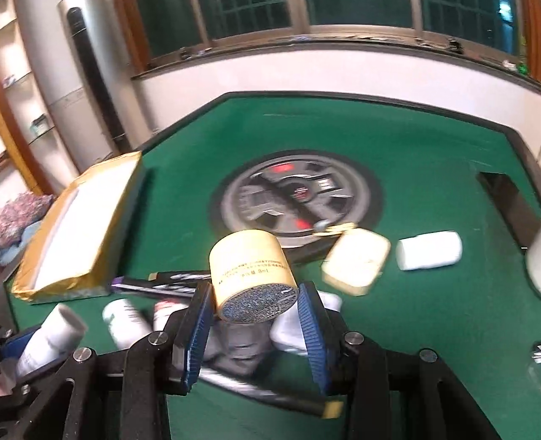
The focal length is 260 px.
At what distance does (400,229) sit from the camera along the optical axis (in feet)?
0.84

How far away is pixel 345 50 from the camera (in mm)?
977

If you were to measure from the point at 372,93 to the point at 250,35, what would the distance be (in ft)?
2.54

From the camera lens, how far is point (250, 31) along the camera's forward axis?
4.161ft

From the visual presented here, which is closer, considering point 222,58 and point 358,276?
point 358,276

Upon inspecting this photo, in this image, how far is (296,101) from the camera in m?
0.60

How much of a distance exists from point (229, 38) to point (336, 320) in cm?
166.9

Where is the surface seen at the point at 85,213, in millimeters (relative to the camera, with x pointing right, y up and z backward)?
(-315, 13, -363)

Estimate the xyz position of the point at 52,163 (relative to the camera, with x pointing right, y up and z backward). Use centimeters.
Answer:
(-157.6, 43.1, -136.6)

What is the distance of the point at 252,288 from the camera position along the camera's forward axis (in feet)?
0.34

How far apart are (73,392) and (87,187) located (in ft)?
1.59

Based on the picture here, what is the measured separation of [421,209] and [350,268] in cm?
13.8

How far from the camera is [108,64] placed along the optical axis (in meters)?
1.24

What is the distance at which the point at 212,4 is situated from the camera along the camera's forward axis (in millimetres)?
1195

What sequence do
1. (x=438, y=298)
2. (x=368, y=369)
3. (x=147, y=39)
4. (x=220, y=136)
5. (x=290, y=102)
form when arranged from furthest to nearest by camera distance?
(x=147, y=39)
(x=290, y=102)
(x=220, y=136)
(x=438, y=298)
(x=368, y=369)

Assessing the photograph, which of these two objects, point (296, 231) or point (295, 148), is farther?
point (295, 148)

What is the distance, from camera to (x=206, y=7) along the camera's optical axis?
3.871 ft

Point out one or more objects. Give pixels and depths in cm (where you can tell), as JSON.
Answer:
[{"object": "short yellow cylinder", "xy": [250, 271], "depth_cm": 10.7}, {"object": "round grey hub", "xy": [296, 193], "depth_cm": 32.7}, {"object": "flat yellow tin", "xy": [356, 259], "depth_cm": 21.8}, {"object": "dark phone", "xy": [512, 200]}]
